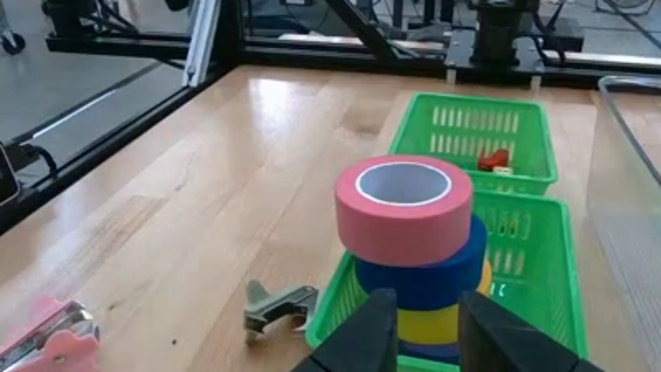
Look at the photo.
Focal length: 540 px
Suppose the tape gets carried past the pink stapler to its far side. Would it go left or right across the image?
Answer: Left
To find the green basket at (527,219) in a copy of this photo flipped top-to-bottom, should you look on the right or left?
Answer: Right
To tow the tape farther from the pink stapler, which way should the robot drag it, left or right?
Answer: Right
